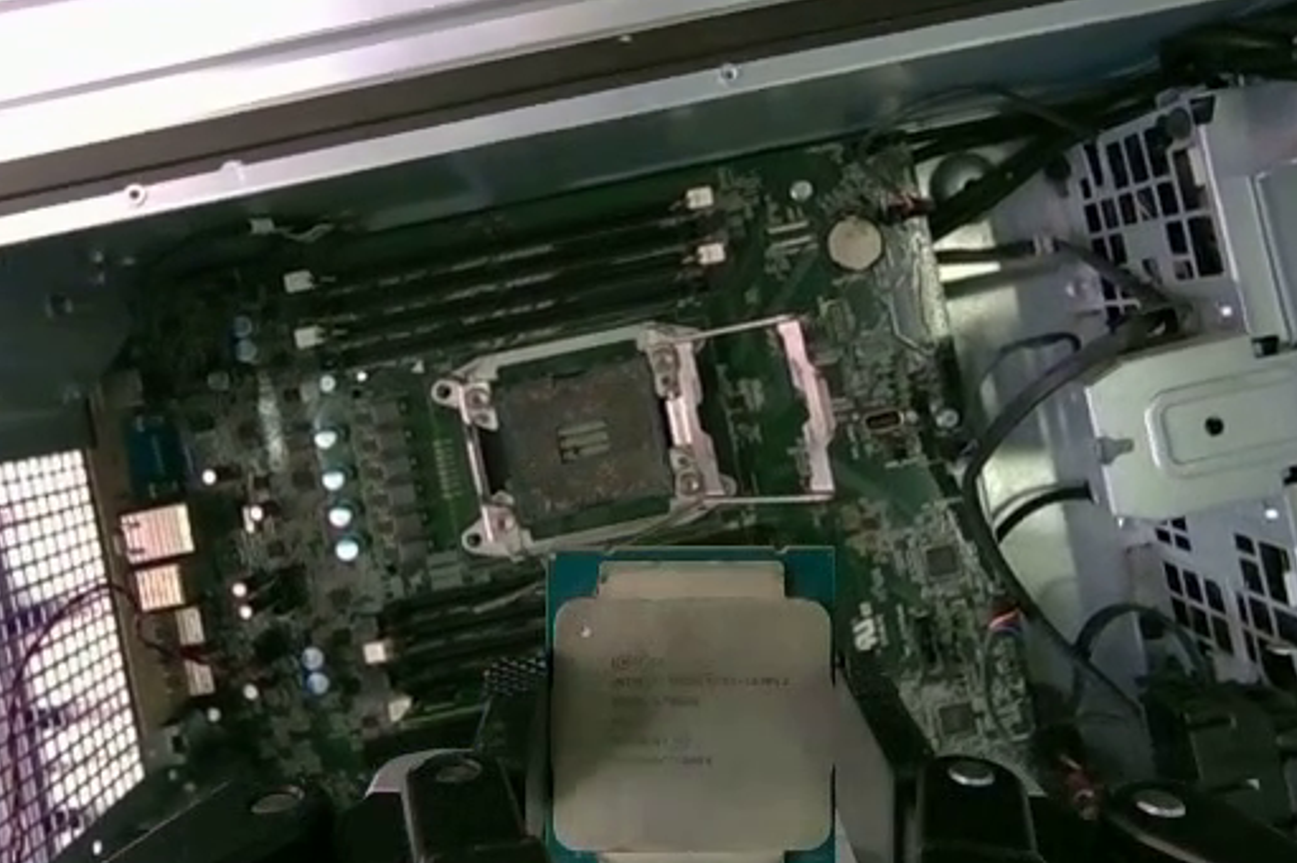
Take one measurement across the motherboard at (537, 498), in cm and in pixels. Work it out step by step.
True size ≈ 28.7 cm
Endpoints: (125, 549), (926, 451)
Apparent size = sqrt((926 - 125)^2 + (549 - 451)^2) = 807 px
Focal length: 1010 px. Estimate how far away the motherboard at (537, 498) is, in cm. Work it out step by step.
Distance from the camera = focal length * true size / apparent size = 1010 * 28.7 / 807 = 35.9 cm
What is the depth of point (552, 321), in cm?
37.5
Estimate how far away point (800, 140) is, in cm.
37.2
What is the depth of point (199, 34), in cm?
40.2
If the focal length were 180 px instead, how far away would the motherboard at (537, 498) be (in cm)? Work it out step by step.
Distance from the camera = focal length * true size / apparent size = 180 * 28.7 / 807 = 6.4 cm
